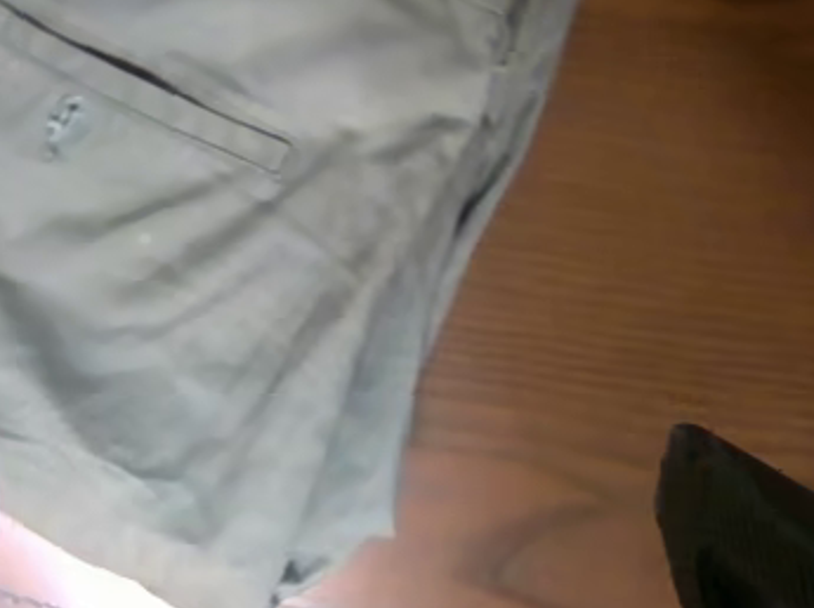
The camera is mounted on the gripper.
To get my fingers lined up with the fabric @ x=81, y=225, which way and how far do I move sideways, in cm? The left/right displacement of the fabric @ x=81, y=225 relative to the tool tip is 8.6 centimeters left.
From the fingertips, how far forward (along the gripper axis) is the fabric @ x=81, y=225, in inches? The remaining forward travel before the fingers are even with the fabric @ x=81, y=225 is 6.9 inches.
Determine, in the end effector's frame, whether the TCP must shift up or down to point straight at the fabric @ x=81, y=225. To aim directly at the fabric @ x=81, y=225, the end effector must shift, in its own frame, down.
